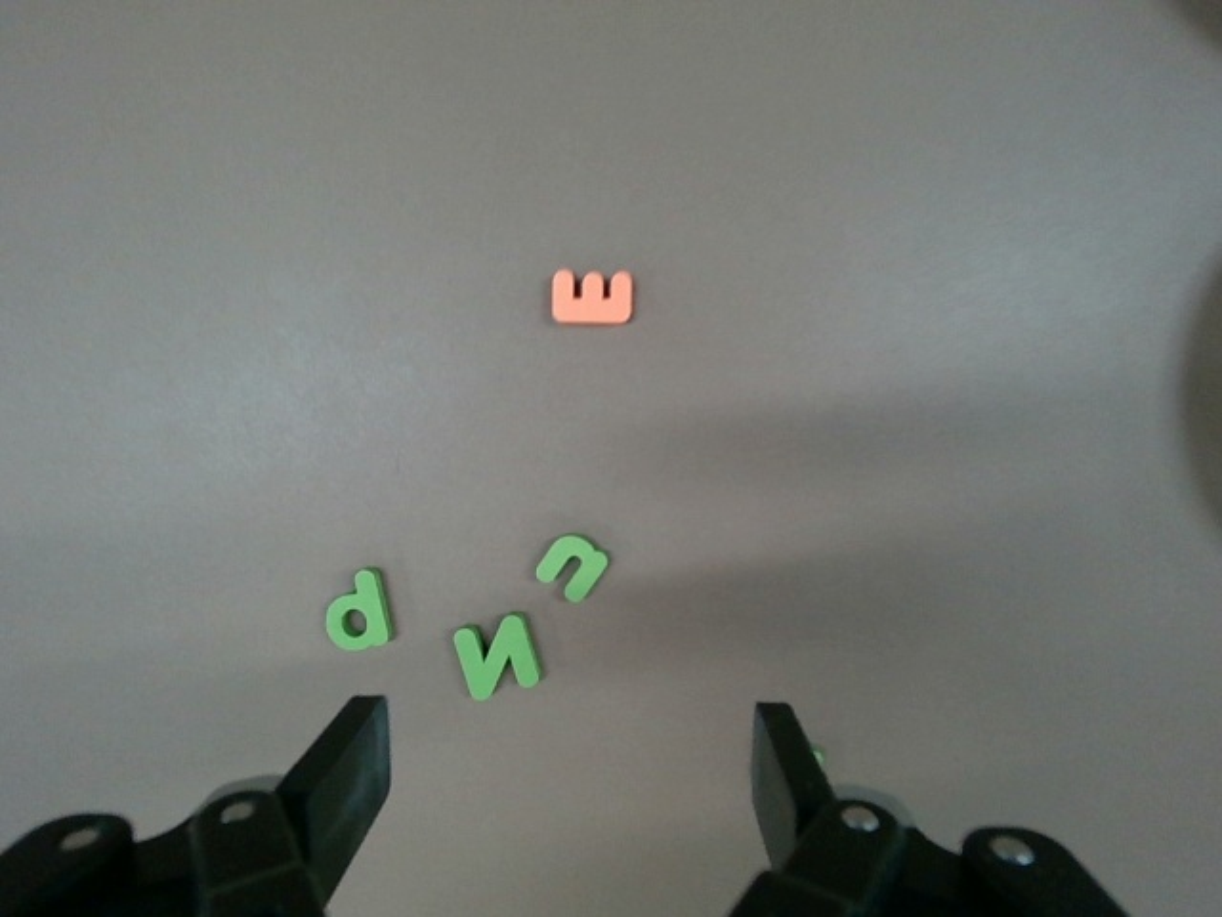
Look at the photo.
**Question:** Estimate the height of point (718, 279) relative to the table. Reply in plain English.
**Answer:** It's 0.0 in up.

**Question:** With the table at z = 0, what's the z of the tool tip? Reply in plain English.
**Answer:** The drop is 6.0 in.

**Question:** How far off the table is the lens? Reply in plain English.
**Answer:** It's 12.2 in up.

